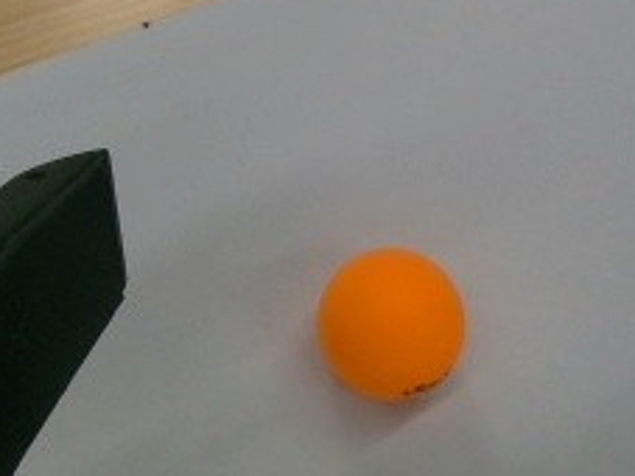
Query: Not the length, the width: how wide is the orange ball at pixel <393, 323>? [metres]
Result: About 0.039 metres.
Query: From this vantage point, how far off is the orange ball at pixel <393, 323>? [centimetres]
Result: It's 15.2 centimetres away.
